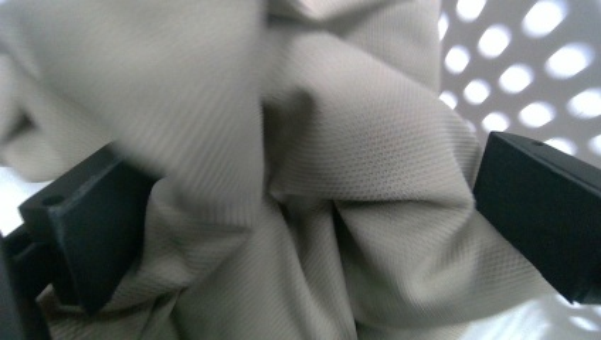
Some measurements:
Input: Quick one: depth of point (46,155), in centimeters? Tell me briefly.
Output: 8.9 cm from the camera.
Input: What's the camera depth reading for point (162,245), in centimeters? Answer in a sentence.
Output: Point (162,245) sits about 7.1 cm away.
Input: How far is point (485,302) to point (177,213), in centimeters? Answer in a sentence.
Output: The distance is about 7.9 cm.
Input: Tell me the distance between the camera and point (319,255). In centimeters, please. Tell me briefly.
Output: Estimated at 8.3 cm.
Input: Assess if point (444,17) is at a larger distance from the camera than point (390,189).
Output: Yes.
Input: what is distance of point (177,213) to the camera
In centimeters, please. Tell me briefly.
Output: 6.8 cm from the camera.
